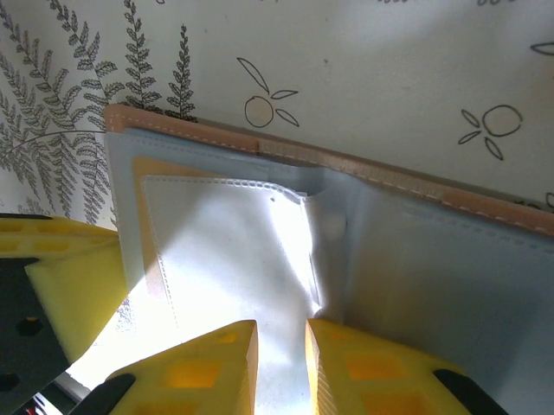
[request] Depth estimate for pixel column 3, row 261, please.
[reply] ~8.9cm
[request] Pixel column 180, row 133 — depth?
[reply] ~10.0cm
[request] Check whether pixel column 168, row 22 lies at a greater depth than pixel column 465, row 80.
[reply] Yep
[request] How far away from the viewer does pixel column 105, row 323 sit?
[reply] ~11.1cm
[request] Need depth of pixel column 109, row 120 from the camera.
[reply] ~11.4cm
[request] distance camera pixel column 427, row 279
[reply] ~7.5cm
